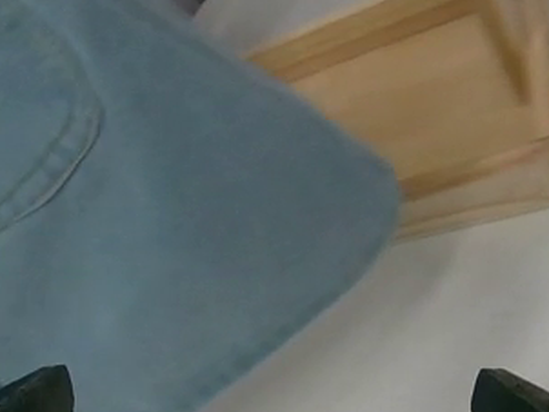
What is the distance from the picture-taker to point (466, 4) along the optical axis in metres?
0.623

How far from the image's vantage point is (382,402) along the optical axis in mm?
468

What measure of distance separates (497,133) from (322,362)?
21.4 centimetres

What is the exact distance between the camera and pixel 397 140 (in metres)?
0.588

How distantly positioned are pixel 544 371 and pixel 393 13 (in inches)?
13.87

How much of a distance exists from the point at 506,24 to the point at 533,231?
5.53 inches

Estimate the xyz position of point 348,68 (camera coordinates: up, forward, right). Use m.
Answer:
(0.128, 0.678, 0.069)

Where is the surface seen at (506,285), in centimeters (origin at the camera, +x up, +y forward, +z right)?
(-5.3, 46.7, 15.3)

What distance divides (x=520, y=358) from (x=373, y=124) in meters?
0.256

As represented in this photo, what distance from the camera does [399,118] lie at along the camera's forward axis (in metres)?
0.604

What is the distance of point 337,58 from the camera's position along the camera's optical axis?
27.07 inches

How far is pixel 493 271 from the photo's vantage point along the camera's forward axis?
479mm

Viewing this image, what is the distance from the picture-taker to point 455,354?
0.459m

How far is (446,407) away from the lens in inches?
17.37

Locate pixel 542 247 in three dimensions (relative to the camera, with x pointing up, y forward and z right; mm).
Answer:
(-28, 469, 177)

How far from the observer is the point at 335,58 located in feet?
2.256
